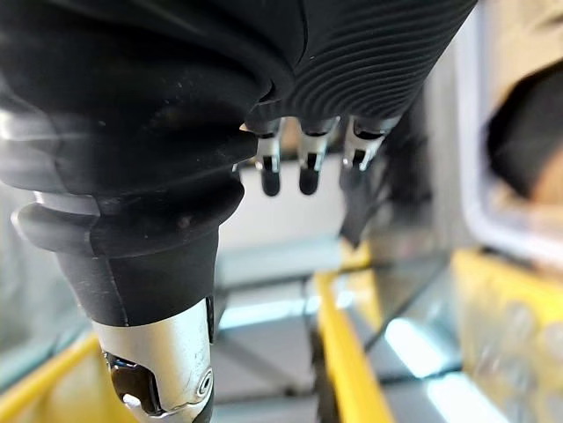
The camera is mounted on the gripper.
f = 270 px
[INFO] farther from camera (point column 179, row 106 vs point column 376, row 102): Point column 376, row 102.
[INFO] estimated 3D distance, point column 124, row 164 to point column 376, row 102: 73 mm.
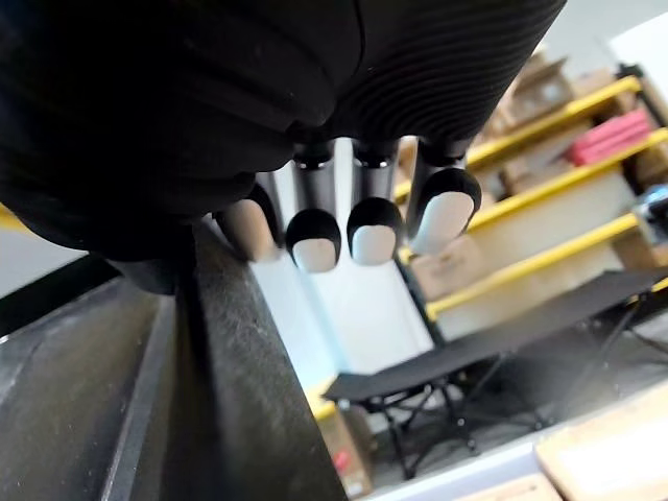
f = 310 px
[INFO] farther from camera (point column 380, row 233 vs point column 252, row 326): Point column 380, row 233.
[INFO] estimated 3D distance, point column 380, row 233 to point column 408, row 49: 58 mm.
